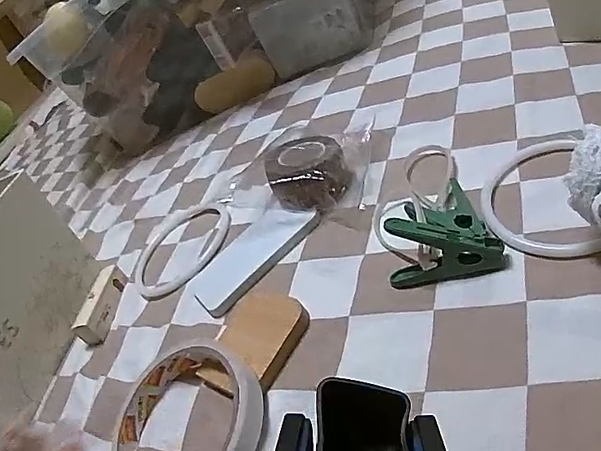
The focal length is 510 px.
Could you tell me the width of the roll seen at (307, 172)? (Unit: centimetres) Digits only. 4
